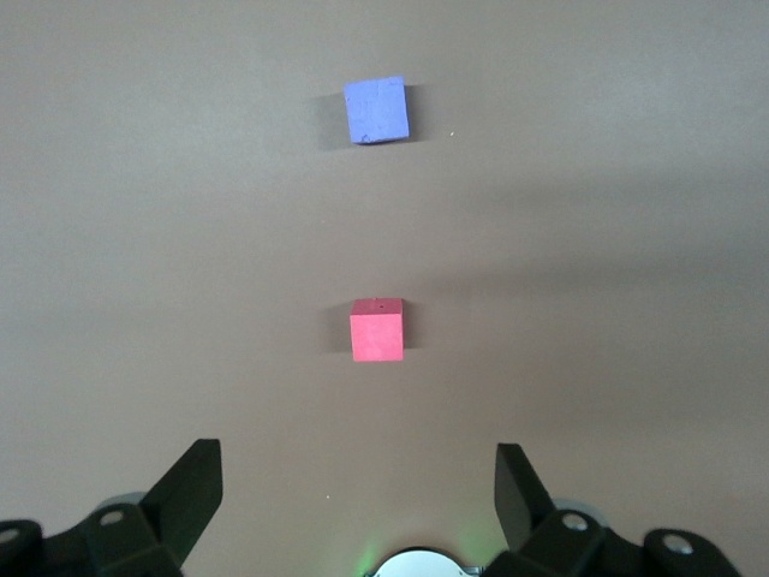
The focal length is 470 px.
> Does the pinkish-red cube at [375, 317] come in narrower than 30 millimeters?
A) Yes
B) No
B
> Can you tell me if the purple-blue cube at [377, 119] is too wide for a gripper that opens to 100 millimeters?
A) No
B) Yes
A
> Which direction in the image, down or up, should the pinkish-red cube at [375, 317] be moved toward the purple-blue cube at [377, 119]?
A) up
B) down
A
